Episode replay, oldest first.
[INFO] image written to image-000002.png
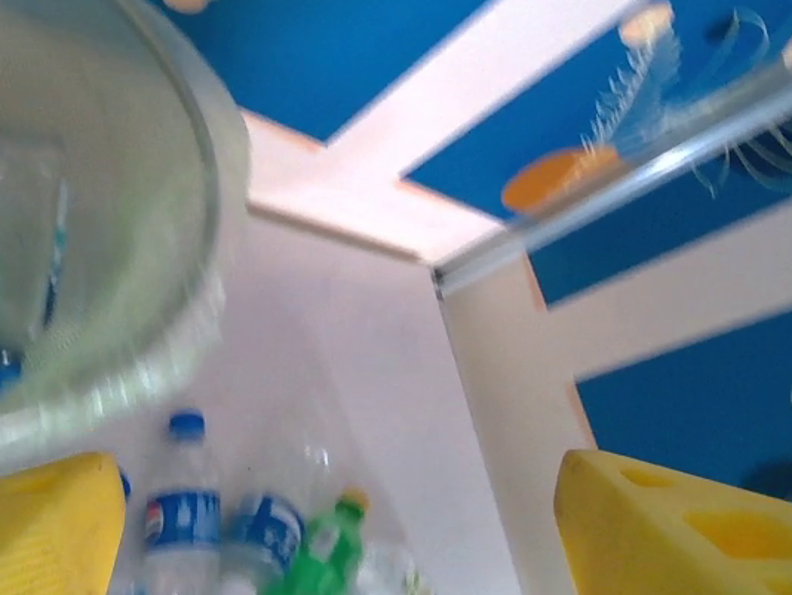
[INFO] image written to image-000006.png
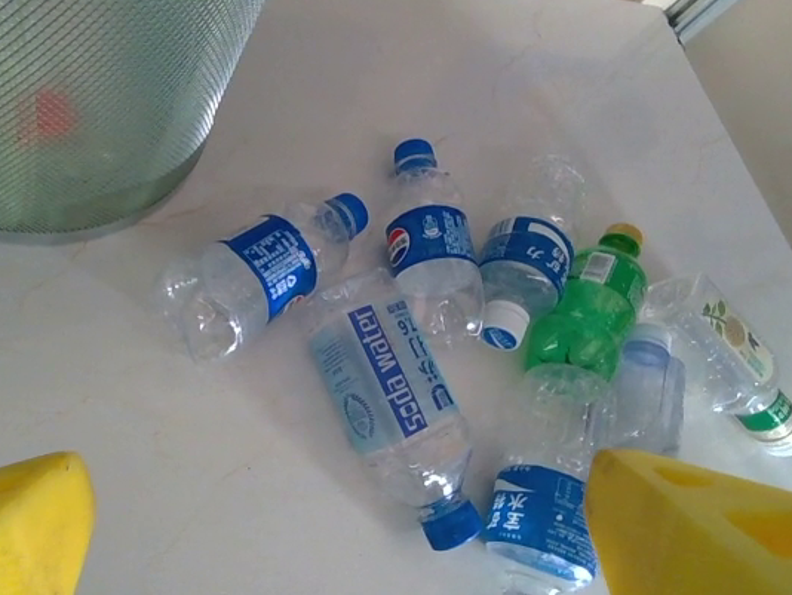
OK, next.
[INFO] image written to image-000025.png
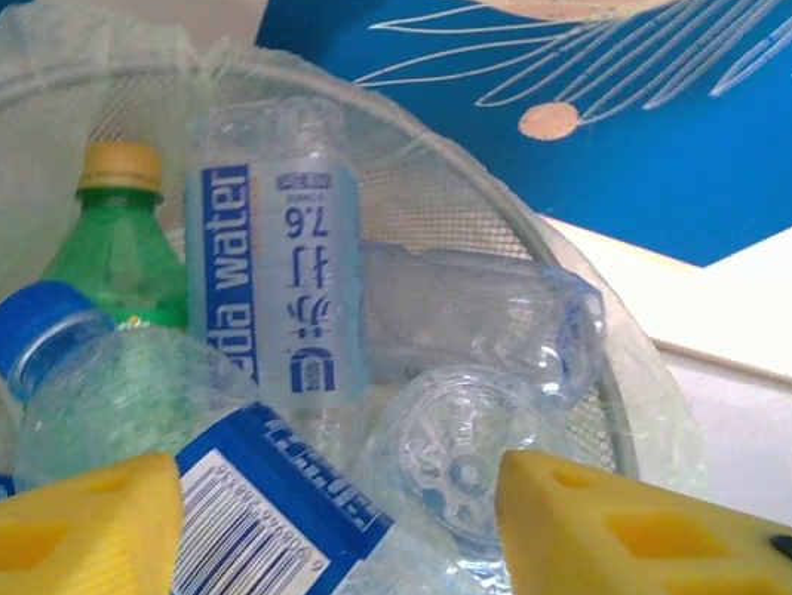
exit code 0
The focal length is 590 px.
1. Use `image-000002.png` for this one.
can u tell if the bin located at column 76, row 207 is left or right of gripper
Left.
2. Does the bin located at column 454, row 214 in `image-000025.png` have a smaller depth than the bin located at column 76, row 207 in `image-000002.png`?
Yes.
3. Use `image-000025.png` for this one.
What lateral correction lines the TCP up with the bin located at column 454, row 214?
Right 4.6 centimetres.
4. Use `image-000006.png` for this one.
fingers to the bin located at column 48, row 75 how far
19.1 centimetres.
